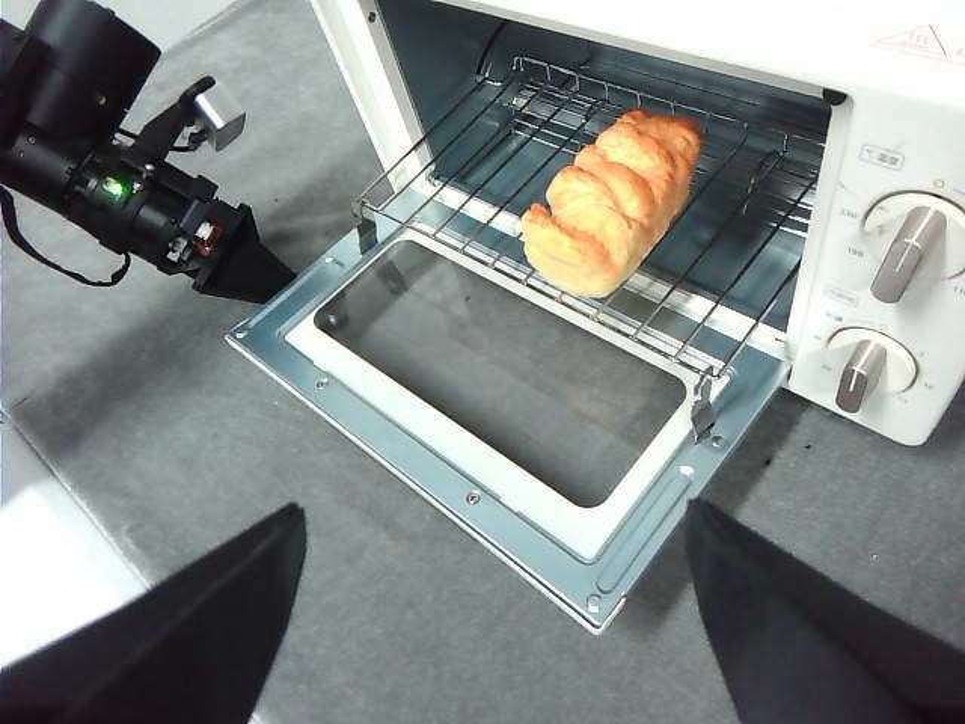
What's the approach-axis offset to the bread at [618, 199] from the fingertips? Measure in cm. The fingertips would come level with the bread at [618, 199] after a forward move of 22.5cm.
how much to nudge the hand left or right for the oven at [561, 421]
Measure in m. In the left-right direction, the oven at [561, 421] is displaced from the claw by 0.040m right.
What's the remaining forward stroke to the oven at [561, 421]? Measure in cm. Along the gripper's pointing direction, the oven at [561, 421] lies ahead of the fingertips by 26.0cm.
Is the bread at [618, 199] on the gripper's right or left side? The bread at [618, 199] is positioned to the gripper's right.
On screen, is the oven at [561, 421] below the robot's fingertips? No.
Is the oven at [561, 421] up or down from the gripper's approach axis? For pointing at the oven at [561, 421], the required vertical shift in gripper coordinates is down.
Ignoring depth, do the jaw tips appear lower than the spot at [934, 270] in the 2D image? Yes.
